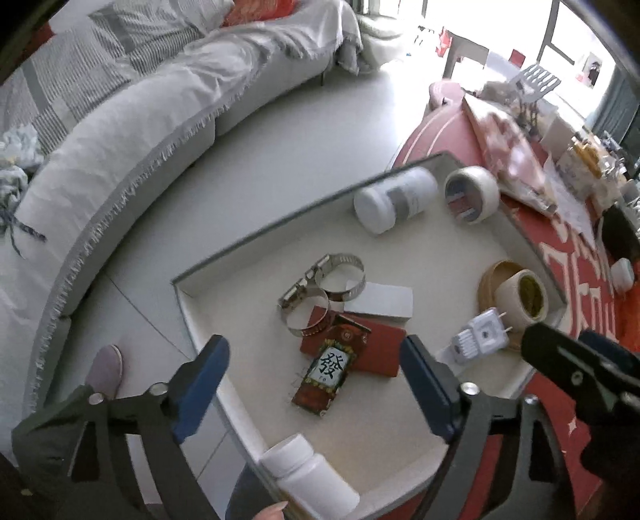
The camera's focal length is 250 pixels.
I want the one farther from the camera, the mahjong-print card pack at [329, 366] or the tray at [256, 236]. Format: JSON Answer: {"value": "tray"}
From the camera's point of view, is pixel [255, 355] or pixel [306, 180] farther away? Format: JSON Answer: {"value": "pixel [306, 180]"}
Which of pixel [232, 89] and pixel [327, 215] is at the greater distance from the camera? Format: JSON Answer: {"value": "pixel [232, 89]"}
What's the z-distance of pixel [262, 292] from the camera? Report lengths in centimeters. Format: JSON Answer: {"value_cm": 18.4}
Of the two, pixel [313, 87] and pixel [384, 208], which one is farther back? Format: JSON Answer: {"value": "pixel [313, 87]"}
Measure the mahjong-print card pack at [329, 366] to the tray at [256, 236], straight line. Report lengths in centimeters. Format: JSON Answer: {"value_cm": 10.2}
